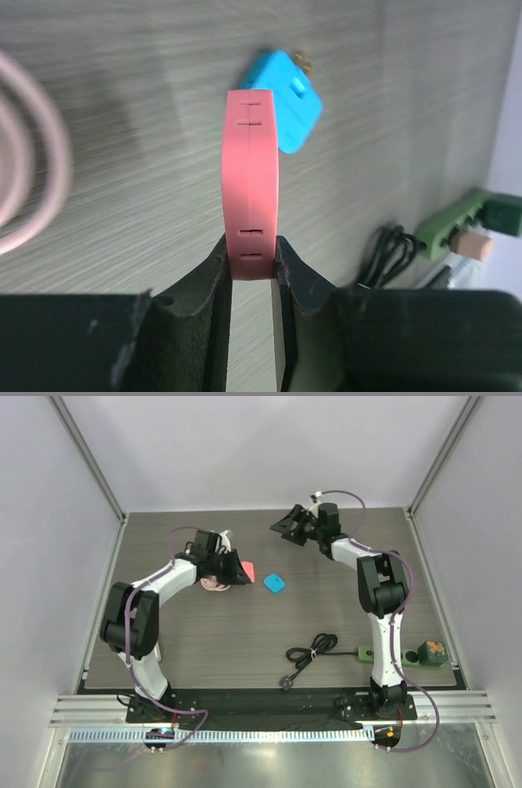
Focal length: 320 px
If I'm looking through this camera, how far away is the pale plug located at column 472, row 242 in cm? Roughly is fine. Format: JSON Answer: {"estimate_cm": 46}
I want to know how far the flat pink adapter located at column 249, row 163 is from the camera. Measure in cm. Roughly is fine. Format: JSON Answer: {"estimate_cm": 9}
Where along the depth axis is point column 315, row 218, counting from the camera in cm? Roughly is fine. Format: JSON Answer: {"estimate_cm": 32}
